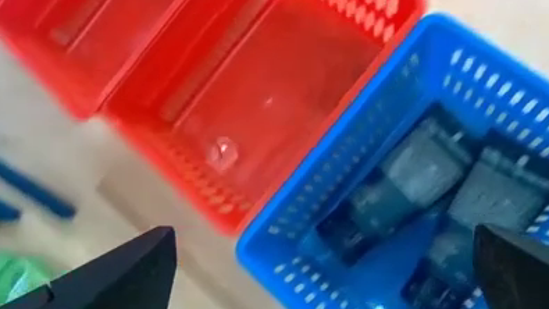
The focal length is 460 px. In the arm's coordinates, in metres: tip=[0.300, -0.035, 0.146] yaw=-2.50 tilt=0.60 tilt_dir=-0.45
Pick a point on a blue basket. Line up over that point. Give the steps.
Blue basket: pixel (448, 245)
Spot straight below the gripper: (393, 250)
Gap right in the image ≈ 0.029 m
Gap up in the image ≈ 0.002 m
Image right, in the arm's axes = (cos(yaw), sin(yaw)) = (cos(-2.50), sin(-2.50)) = (-0.801, -0.598)
Image up, in the arm's axes = (-sin(yaw), cos(yaw)) = (0.598, -0.801)
Move = gap right × image right + gap up × image up = 0.029 × (-0.801, -0.598) + 0.002 × (0.598, -0.801) = (-0.022, -0.019) m
Target = tip + move = (0.300, -0.035) + (-0.022, -0.019) = (0.278, -0.054) m
Length of the move = √((-0.022)² + (-0.019)²) = 0.029 m
Lined up already (within 0.02 m)? 0.029 ≥ 0.02, so no
